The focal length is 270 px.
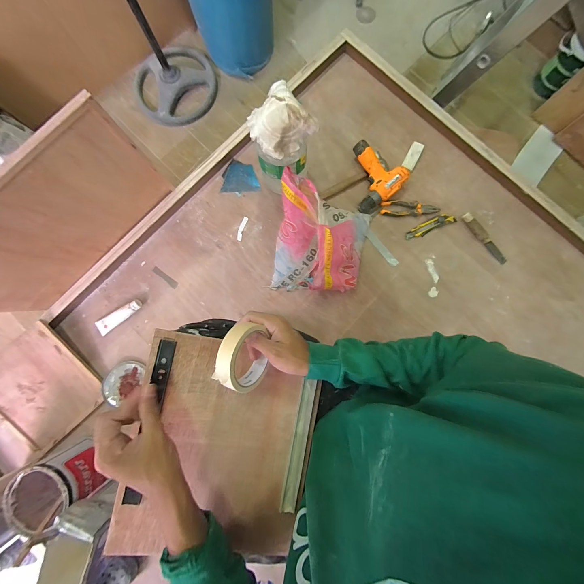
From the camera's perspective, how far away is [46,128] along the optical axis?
0.480 meters

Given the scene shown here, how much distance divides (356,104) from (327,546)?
113.5 centimetres

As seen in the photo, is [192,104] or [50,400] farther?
[192,104]

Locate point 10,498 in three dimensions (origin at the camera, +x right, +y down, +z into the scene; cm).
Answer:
(-61.6, 45.2, 60.0)

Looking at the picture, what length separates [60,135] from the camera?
0.510 metres

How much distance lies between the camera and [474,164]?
2.988 ft

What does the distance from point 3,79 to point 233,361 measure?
5.242ft

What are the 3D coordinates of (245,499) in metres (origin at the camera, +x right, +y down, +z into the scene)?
(-0.073, 0.325, 0.429)

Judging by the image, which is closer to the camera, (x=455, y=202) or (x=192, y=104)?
(x=455, y=202)

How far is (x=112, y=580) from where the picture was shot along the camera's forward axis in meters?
0.705

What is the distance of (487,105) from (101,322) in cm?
175.9

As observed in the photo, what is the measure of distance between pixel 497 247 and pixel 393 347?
75.8cm

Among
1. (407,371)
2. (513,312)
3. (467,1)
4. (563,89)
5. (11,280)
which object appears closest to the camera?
(407,371)

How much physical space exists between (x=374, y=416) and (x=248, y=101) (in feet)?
4.764

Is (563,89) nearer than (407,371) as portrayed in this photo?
No

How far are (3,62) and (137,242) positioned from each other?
928 millimetres

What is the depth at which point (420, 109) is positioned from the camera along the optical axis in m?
0.894

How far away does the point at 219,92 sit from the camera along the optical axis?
51.66 inches

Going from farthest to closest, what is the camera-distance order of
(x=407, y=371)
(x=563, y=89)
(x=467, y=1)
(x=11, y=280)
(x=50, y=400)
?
(x=467, y=1) → (x=563, y=89) → (x=50, y=400) → (x=11, y=280) → (x=407, y=371)

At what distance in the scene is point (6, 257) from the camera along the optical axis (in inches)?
24.31

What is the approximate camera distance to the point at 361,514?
0.959 ft

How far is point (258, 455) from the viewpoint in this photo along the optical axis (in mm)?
444

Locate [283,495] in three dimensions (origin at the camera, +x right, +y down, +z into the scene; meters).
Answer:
(-0.014, 0.328, 0.441)
